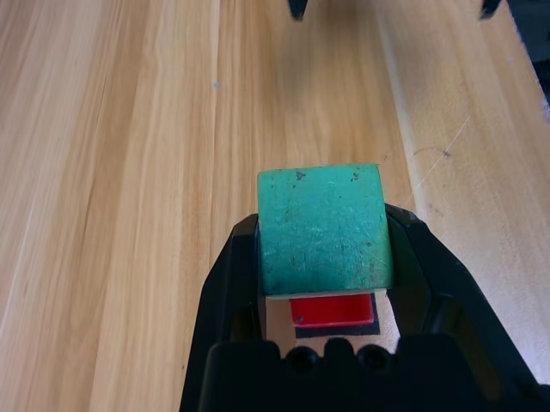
[request] Could you estimate how far the surface at (34, 85) is from the camera? Use a full sentence.
[reply] Seen from the camera, the surface at (34, 85) lies at a depth of 0.347 metres.
[request] camera-to-surface at (149, 108) minus camera-to-surface at (362, 70)? Use a full sentence.
[reply] Relative to the surface at (362, 70), the surface at (149, 108) is further back by 0.040 metres.
[request] Give me the direct distance from the surface at (176, 275) to the surface at (246, 356). Use a full sentence.
[reply] The actual distance between the surface at (176, 275) and the surface at (246, 356) is close to 0.186 metres.
